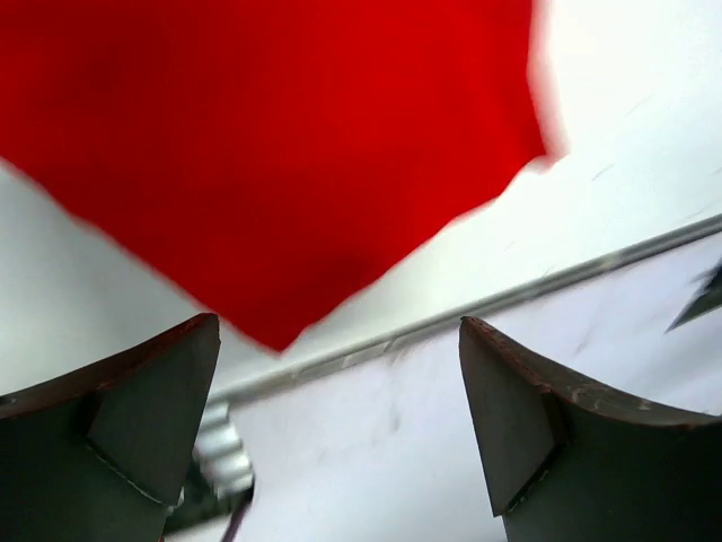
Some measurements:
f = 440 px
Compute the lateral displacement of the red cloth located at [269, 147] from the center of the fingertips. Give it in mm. 22 mm left
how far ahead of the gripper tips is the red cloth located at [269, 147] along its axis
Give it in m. 0.042 m
